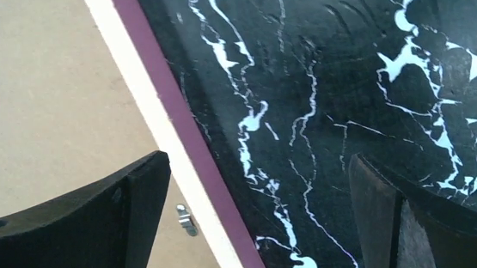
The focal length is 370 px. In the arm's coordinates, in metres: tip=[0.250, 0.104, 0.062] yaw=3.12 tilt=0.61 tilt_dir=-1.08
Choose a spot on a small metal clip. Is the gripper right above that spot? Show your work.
Small metal clip: pixel (186, 217)
Spot straight below the gripper: (293, 116)
Error right in the picture: about -0.065 m
Error up in the picture: about -0.070 m
Picture right, in the arm's axes = (cos(yaw), sin(yaw)) = (cos(3.12), sin(3.12)) = (-1.000, 0.022)
Picture up, in the arm's axes = (-sin(yaw), cos(yaw)) = (-0.022, -1.000)
Move = error right * picture right + error up * picture up = -0.065 * (-1.000, 0.022) + (-0.070) * (-0.022, -1.000) = (0.067, 0.069) m
Goal = tip + move = (0.250, 0.104) + (0.067, 0.069) = (0.317, 0.173) m
Distance to move = sqrt(0.067^2 + 0.069^2) = 0.096 m
Lined up (within 0.02 m)? 0.096 >= 0.02, so no
